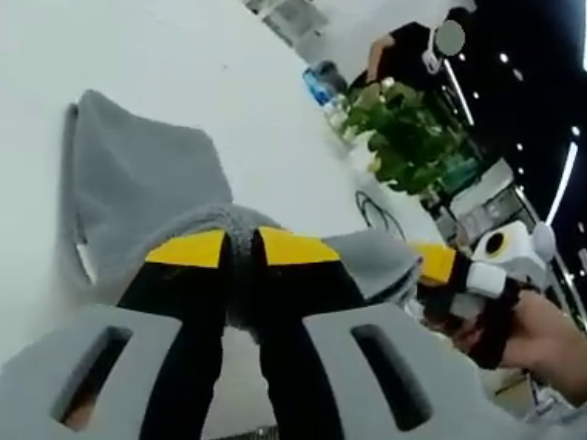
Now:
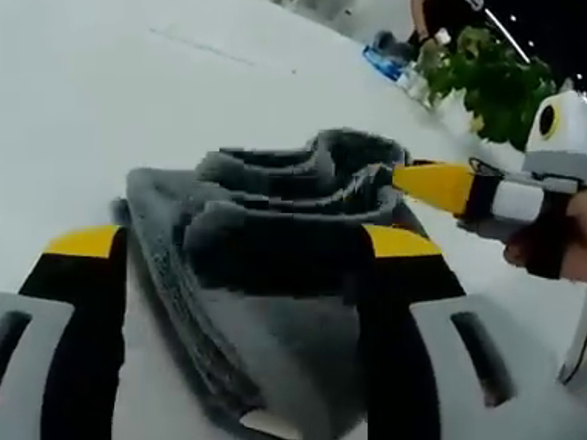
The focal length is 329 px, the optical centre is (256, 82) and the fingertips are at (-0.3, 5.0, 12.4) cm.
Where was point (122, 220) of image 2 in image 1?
[69, 123]
